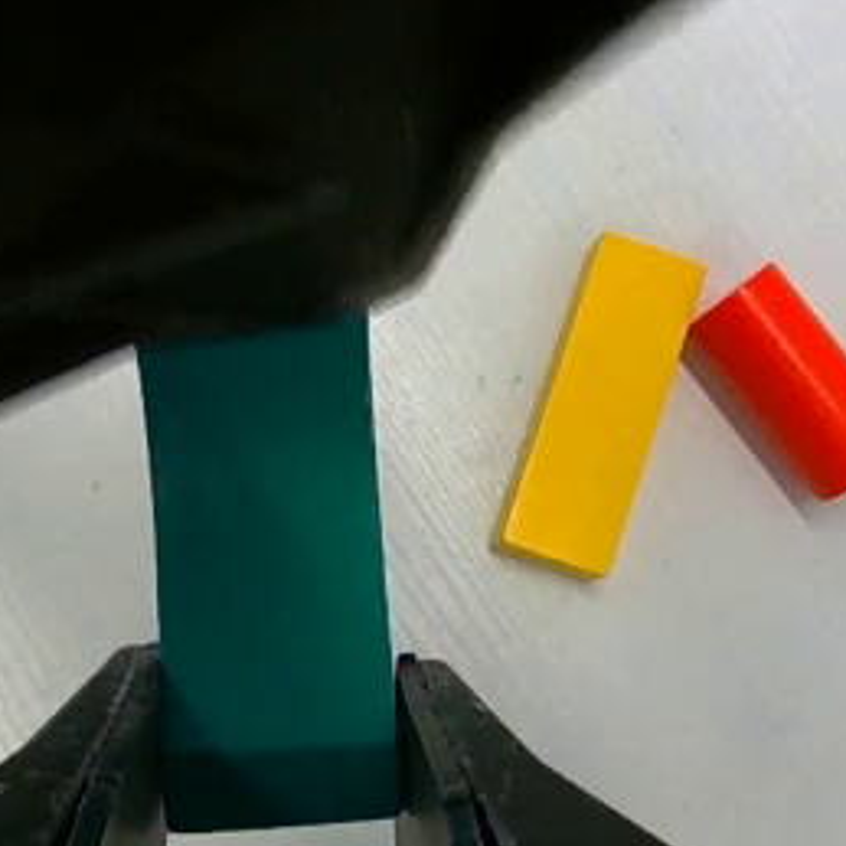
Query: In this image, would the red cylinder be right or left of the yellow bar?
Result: right
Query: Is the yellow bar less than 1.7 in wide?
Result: yes
